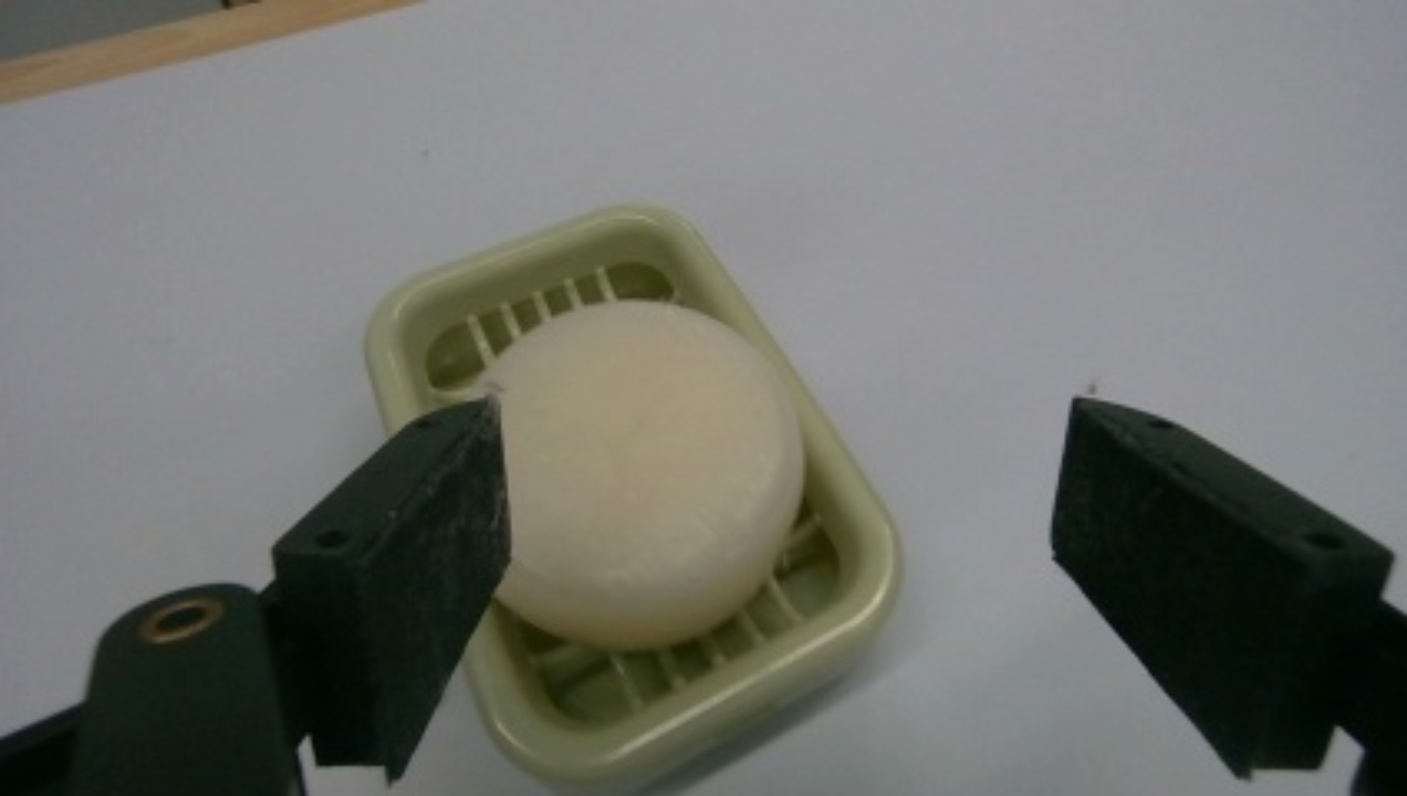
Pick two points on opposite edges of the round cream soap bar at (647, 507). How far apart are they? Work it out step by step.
Real span ≈ 7.1 cm
Edges: (614, 298), (670, 645)
Span in pixels = √((670 − 614)² + (645 − 298)²) = 351 px
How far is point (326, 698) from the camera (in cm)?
6.6
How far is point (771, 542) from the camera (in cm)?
13.1
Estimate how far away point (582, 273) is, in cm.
18.8
